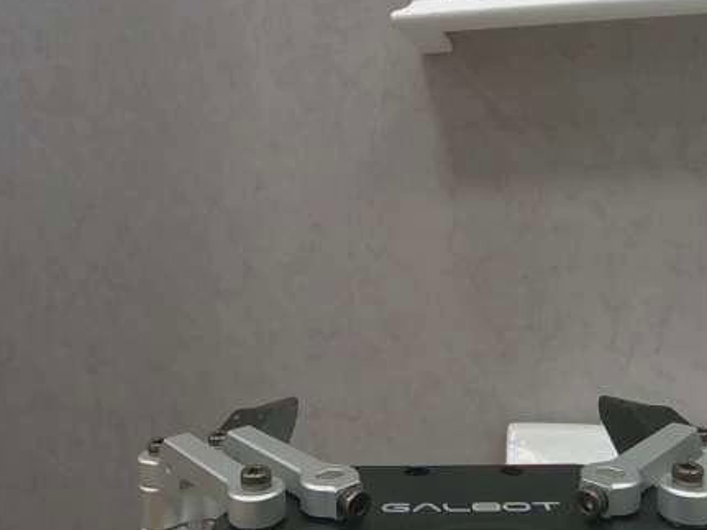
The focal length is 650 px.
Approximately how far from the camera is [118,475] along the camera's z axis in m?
0.773

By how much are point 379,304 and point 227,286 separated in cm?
16.7

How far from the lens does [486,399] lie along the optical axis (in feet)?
2.099

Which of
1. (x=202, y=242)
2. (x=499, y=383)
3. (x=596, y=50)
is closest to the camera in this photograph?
(x=596, y=50)

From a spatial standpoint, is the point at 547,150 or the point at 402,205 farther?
the point at 402,205

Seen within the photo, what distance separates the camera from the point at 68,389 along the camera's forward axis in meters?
0.773

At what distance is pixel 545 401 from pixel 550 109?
0.929 feet

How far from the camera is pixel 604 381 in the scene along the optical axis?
603mm

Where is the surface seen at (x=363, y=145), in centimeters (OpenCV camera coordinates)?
(1.1, -11.8, 63.7)

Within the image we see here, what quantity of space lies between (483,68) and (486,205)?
5.09 inches

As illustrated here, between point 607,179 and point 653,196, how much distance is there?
0.145 ft

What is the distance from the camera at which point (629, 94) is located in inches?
22.03

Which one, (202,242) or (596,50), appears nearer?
(596,50)

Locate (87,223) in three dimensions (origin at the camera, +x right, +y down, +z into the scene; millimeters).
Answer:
(-290, -45, 735)

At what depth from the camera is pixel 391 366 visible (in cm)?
66.3

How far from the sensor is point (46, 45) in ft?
2.353

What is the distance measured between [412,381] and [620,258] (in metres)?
0.240

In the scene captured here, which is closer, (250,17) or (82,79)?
(250,17)

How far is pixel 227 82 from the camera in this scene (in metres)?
0.668

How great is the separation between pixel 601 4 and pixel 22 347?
0.711m

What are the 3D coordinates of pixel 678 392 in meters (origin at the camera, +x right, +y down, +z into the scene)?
(0.310, 0.123, 0.586)

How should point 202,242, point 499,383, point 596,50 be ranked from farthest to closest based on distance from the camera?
point 202,242, point 499,383, point 596,50

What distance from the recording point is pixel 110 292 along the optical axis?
2.428ft
